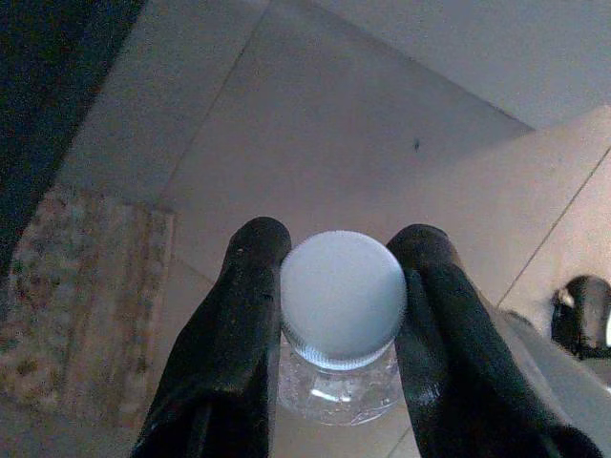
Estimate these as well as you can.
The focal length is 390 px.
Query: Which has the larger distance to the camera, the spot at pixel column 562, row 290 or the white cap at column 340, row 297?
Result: I'd go with the spot at pixel column 562, row 290.
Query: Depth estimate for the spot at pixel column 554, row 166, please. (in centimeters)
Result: I'd estimate 62 cm.
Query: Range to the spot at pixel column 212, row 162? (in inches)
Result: About 28 in from the camera.
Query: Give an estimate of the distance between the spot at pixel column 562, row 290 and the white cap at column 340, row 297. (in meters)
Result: Somewhere around 0.68 m.
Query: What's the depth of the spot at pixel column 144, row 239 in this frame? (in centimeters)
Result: It's roughly 68 cm from the lens.
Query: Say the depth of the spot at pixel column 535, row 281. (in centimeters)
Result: The camera is 63 cm from the spot at pixel column 535, row 281.
